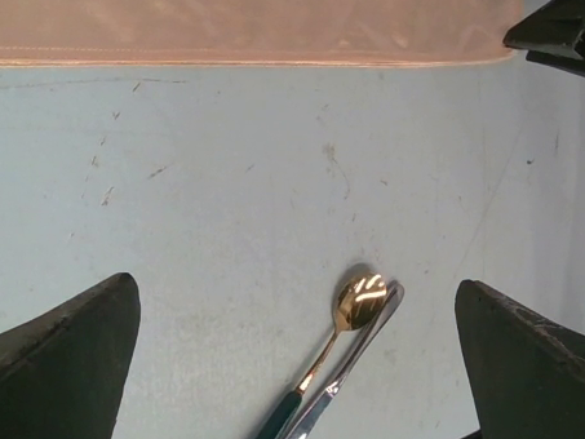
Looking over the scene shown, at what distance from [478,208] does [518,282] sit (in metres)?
0.10

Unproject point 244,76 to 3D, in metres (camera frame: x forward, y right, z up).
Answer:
(0.339, -0.029, 0.087)

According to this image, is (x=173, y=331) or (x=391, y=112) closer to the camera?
(x=173, y=331)

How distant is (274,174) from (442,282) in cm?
19.3

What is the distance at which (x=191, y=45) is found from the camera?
0.32 meters

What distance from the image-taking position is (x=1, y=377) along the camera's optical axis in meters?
0.08

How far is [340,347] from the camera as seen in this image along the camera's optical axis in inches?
16.02

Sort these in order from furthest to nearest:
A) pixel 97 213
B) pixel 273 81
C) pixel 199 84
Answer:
pixel 273 81 → pixel 199 84 → pixel 97 213

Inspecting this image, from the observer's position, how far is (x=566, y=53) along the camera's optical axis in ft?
1.35

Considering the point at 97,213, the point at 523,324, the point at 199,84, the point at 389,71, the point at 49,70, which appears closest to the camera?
the point at 523,324

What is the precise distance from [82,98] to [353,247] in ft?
0.69

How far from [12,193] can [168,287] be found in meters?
0.10

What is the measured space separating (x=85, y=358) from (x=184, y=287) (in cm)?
21.9

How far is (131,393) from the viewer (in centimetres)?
32.0

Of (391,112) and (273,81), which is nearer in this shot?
(273,81)

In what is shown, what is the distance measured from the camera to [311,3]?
35.9 cm

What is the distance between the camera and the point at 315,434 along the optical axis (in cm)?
40.5

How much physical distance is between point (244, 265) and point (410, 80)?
0.19 metres

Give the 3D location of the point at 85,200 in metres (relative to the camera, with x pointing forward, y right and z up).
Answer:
(0.294, -0.109, 0.010)

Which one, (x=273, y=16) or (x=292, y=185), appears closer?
(x=273, y=16)

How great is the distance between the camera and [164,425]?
33.5cm

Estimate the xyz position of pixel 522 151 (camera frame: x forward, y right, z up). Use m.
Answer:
(0.508, 0.212, 0.062)

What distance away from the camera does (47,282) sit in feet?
0.94
